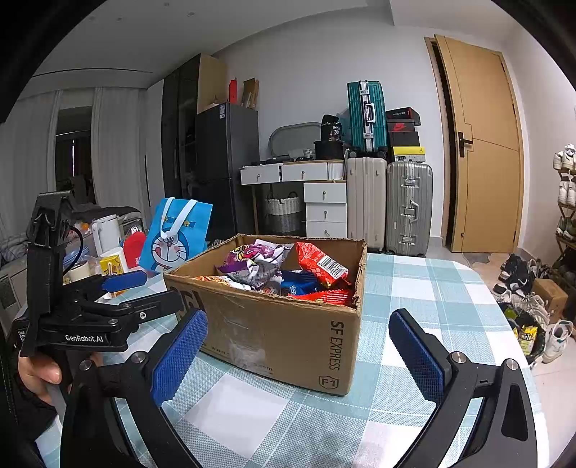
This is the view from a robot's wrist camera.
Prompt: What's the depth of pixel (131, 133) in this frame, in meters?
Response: 2.586 m from the camera.

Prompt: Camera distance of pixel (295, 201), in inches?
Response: That's 107.7 in.

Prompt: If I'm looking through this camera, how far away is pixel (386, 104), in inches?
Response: Maybe 89.7 in.

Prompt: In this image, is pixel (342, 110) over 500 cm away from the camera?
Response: no

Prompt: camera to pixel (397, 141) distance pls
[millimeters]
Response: Close to 2233 mm.

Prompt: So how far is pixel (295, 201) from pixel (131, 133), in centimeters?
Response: About 315.8 cm apart.

